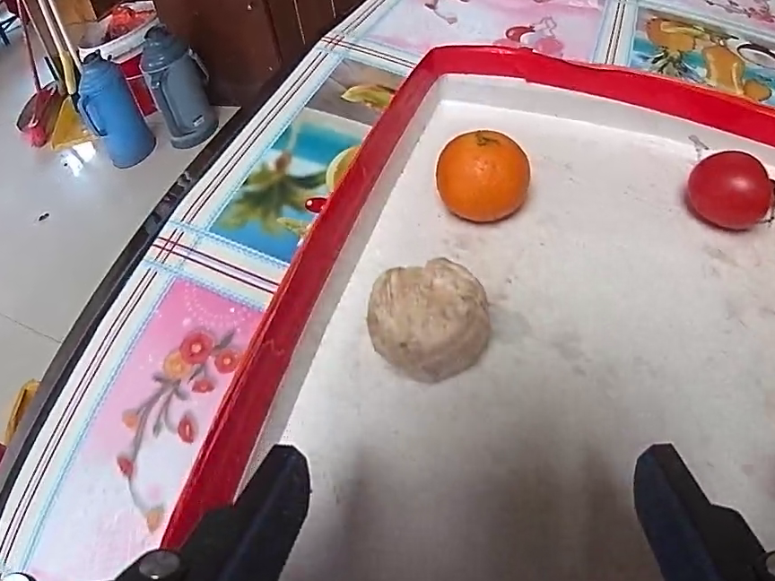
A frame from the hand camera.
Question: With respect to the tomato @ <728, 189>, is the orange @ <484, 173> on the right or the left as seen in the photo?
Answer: left

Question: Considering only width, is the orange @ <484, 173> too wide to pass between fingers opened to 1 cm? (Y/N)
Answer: Y

